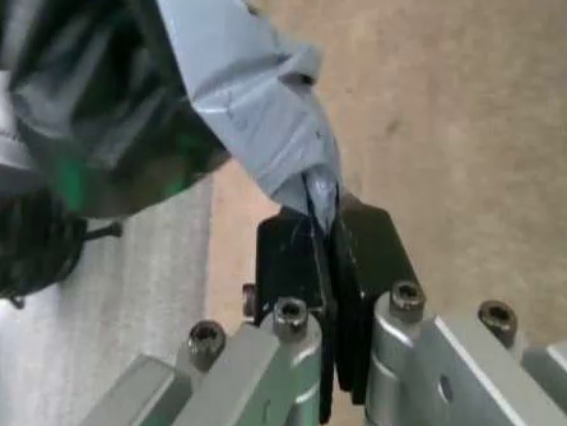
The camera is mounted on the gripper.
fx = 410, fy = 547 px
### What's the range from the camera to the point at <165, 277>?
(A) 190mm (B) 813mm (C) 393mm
(B) 813mm

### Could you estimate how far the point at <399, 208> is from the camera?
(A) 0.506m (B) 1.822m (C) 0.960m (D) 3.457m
(A) 0.506m

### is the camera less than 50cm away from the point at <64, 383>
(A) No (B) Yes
(A) No

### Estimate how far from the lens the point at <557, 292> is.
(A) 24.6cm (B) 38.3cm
(B) 38.3cm

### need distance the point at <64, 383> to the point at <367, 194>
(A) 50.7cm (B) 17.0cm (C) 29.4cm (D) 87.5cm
(D) 87.5cm

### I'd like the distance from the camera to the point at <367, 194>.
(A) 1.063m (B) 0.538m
(B) 0.538m

